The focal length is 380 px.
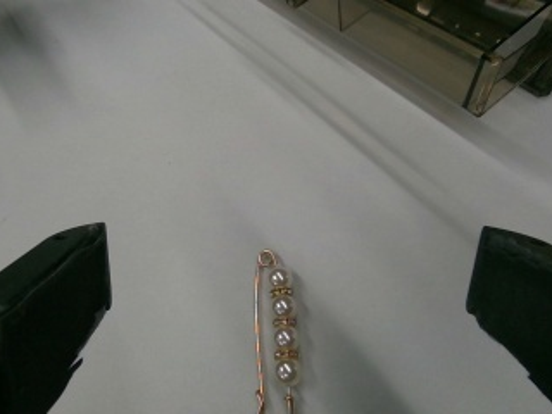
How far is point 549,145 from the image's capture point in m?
0.180

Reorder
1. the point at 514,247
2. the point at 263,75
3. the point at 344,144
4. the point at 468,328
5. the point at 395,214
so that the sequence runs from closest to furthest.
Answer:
the point at 514,247 < the point at 468,328 < the point at 395,214 < the point at 344,144 < the point at 263,75

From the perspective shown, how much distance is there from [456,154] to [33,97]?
0.283 metres

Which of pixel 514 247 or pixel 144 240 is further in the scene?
pixel 144 240

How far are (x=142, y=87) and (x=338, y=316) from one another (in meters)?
0.194

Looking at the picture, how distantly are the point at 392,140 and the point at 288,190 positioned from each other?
0.058 meters

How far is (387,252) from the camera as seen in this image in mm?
169

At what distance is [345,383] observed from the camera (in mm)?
148

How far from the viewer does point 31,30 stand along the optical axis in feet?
1.004

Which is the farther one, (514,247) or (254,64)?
(254,64)

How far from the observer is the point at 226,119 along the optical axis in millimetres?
221

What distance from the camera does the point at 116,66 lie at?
0.863 feet

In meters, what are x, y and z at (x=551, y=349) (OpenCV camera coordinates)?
(0.050, 0.026, 0.072)

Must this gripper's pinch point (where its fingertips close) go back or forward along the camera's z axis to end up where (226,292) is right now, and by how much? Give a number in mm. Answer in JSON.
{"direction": "forward", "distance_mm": 61}

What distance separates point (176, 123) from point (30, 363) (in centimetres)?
18.7

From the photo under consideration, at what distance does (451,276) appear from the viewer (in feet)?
0.526

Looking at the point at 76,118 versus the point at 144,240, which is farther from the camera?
the point at 76,118

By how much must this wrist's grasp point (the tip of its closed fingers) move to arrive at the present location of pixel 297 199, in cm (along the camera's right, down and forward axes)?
(1.0, -1.0, 7.6)

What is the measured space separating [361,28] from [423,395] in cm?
15.6

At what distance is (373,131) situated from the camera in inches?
7.85

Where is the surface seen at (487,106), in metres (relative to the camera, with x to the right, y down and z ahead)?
(0.081, -0.039, 0.150)

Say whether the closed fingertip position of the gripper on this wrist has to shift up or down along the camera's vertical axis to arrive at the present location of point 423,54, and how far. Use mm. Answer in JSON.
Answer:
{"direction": "up", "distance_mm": 68}

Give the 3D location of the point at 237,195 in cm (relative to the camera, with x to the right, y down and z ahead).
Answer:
(-2.1, -0.6, 19.6)

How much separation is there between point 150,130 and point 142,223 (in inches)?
2.54

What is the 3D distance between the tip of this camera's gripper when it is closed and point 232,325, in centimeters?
7.3

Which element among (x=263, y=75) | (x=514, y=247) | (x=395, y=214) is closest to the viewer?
(x=514, y=247)

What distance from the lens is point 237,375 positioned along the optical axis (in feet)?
0.512
